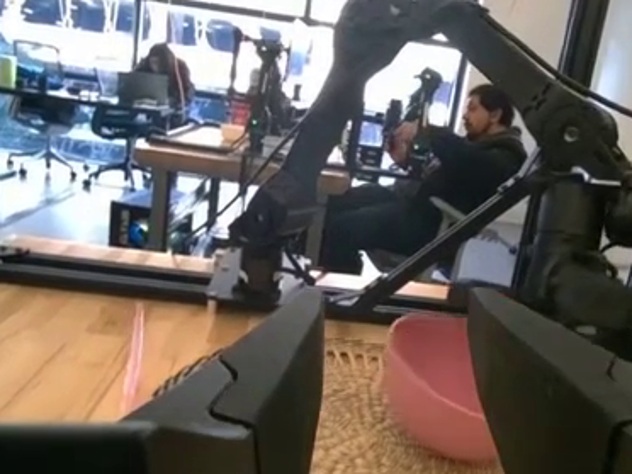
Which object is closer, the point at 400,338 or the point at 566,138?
the point at 566,138

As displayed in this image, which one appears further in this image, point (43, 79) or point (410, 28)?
point (43, 79)

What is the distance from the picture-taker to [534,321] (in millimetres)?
86

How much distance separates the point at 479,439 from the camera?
411mm

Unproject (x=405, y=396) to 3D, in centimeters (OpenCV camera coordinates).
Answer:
(7.1, 12.7, 43.7)

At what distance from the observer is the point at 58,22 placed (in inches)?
160.70

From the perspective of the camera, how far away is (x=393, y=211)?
92.13 inches

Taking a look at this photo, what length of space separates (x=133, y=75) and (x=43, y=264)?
350.4 cm

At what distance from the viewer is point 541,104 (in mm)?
475

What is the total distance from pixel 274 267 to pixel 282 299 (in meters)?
0.045

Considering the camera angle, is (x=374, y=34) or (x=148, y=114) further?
(x=148, y=114)

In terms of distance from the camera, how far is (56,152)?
425.2 cm

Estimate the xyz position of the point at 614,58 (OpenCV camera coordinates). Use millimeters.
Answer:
(1988, -1189, 3494)

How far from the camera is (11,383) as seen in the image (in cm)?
51.9

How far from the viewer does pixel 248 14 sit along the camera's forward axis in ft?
12.888

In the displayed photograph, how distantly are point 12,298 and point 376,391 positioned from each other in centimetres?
45.6

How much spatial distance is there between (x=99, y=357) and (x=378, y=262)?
6.047ft

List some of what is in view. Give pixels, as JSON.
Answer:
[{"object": "person", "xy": [457, 165]}]
